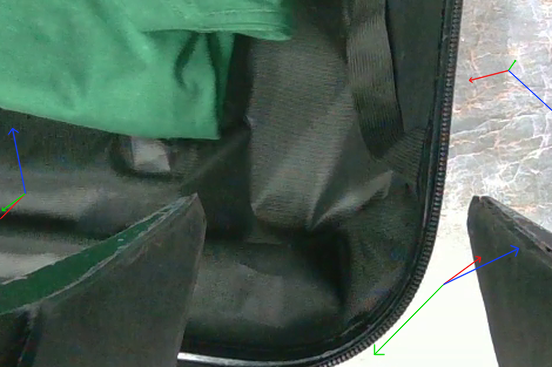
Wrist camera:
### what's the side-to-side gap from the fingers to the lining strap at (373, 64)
It's 1.8 cm to the right.

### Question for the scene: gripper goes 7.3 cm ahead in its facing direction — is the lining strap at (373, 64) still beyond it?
yes

